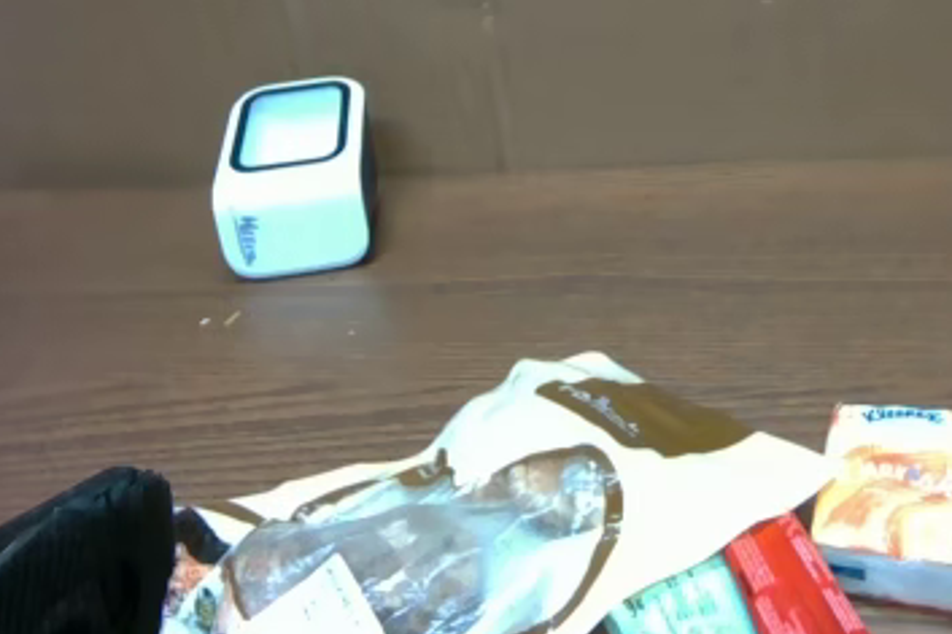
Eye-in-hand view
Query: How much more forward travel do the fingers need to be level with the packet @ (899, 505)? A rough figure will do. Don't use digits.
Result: Six inches
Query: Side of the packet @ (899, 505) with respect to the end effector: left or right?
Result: Right
